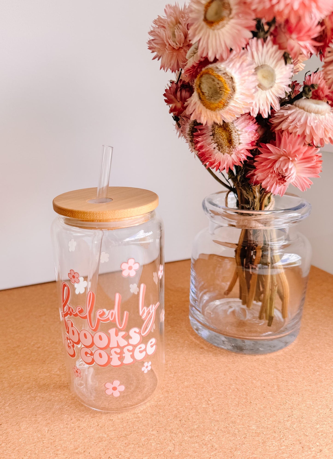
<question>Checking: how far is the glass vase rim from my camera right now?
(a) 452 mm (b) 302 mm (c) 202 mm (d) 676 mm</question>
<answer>a</answer>
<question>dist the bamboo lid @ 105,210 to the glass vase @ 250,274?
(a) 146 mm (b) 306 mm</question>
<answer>a</answer>
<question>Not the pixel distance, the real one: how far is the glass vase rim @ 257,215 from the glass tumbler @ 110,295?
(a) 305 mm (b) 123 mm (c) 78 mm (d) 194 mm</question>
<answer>b</answer>
